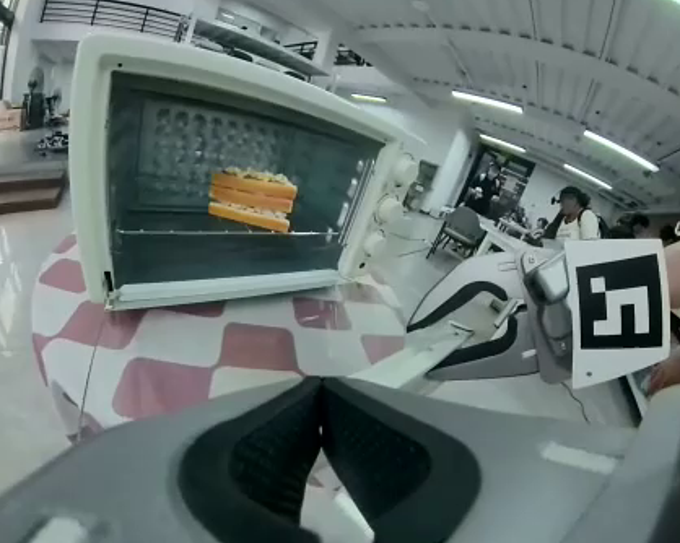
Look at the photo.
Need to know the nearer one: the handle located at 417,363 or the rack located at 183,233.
handle
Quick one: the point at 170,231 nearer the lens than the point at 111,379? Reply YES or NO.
NO.
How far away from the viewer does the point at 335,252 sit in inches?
15.6
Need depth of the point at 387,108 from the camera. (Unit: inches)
182.2
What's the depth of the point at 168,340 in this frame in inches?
8.6
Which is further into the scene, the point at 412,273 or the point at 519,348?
point at 412,273
